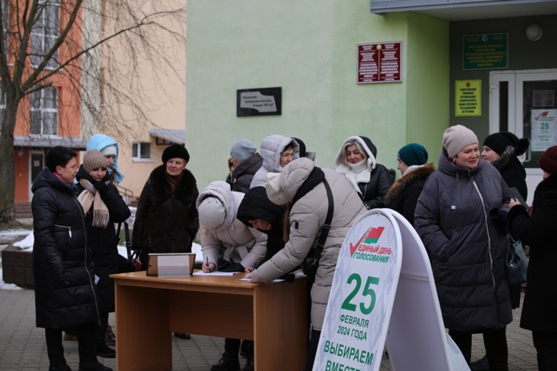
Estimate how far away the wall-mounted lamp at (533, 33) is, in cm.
1090.6
